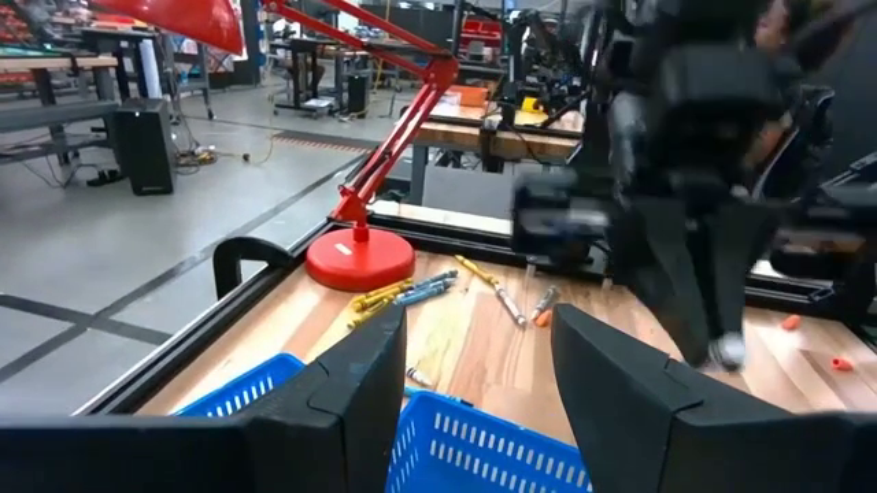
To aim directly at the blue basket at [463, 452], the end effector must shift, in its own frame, down.
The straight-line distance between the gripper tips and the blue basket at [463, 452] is 25.6 centimeters.
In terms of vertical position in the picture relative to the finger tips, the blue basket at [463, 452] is further down.
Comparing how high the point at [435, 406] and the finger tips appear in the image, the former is lower.
